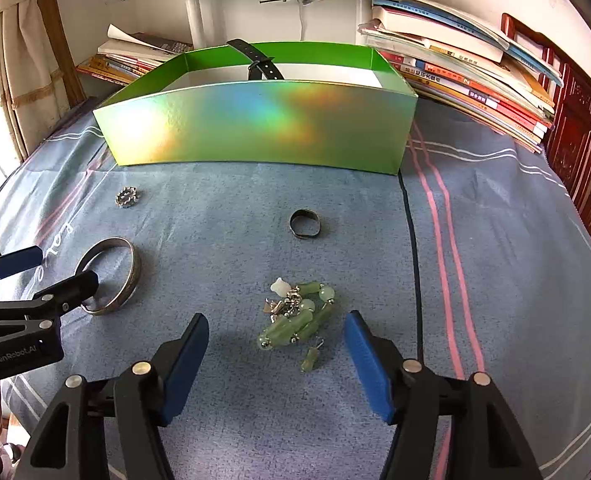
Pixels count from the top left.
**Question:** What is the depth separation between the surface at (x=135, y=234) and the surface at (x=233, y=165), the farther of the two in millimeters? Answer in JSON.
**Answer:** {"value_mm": 42}

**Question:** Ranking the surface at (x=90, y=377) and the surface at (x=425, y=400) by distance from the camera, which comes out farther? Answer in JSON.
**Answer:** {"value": "surface at (x=90, y=377)"}

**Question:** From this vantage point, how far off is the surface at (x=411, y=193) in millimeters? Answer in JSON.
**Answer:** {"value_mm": 182}

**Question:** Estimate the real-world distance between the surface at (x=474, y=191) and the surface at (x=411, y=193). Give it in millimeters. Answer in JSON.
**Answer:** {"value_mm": 68}

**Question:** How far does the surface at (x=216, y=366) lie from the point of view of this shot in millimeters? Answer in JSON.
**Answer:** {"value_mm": 109}

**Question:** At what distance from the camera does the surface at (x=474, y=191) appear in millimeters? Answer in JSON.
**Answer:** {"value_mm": 182}

